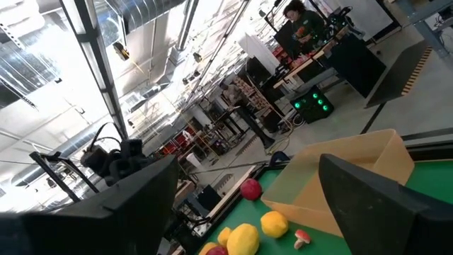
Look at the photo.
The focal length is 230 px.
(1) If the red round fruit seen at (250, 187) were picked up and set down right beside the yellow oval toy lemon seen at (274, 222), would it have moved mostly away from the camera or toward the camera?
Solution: Toward the camera
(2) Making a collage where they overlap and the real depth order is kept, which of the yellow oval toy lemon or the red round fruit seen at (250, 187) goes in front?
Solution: The yellow oval toy lemon
